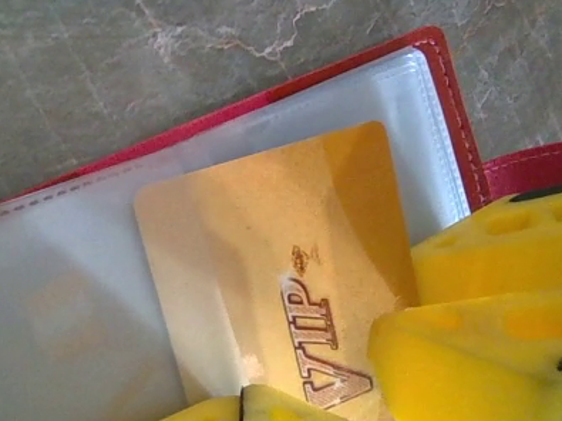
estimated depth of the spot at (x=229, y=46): 11 cm
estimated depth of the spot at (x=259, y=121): 11 cm
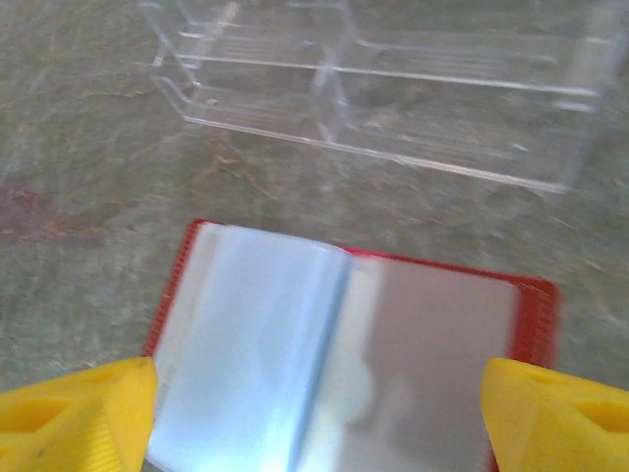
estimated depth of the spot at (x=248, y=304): 16 cm
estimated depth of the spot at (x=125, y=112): 25 cm
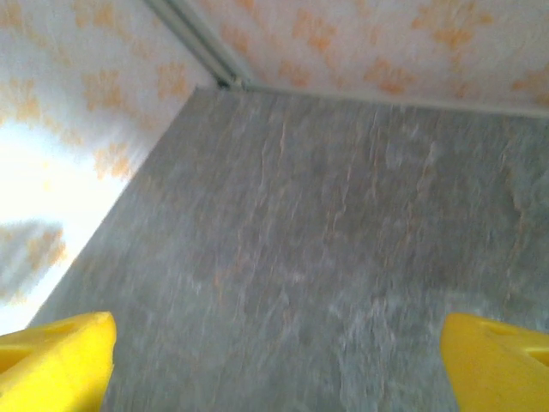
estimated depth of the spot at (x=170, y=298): 32 cm
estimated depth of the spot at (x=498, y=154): 22 cm
